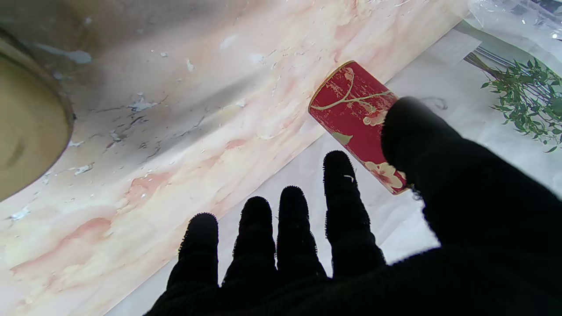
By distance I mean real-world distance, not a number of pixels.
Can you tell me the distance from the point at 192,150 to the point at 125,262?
0.607 feet

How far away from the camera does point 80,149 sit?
13.3cm

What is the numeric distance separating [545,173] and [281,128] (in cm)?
65.4

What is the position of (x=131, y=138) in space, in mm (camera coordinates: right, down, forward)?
(-100, -11, 154)

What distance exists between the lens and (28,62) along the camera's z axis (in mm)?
78

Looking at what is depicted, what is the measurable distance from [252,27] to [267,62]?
0.040 meters

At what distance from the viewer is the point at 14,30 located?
3.23 inches

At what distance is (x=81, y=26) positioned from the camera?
95 mm

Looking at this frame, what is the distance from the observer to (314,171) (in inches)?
20.90

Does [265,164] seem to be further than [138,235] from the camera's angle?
Yes

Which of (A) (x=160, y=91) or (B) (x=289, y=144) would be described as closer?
(A) (x=160, y=91)

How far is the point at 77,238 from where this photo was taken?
0.611 ft

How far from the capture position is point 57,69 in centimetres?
10.0

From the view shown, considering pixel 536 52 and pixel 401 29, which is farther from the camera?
pixel 536 52

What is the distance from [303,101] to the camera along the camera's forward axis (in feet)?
1.057

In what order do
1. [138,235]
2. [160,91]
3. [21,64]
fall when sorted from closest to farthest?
[21,64], [160,91], [138,235]

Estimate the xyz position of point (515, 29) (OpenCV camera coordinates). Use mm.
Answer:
(716, -391, 731)

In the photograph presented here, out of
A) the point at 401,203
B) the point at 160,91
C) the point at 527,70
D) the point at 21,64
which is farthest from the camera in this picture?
the point at 527,70

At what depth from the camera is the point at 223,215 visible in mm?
460

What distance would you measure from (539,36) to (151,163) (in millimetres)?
1086

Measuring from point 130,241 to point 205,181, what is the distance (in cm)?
9.8

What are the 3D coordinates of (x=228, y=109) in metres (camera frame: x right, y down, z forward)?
(-0.050, -0.039, 0.209)

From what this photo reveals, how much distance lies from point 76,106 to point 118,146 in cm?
4.0
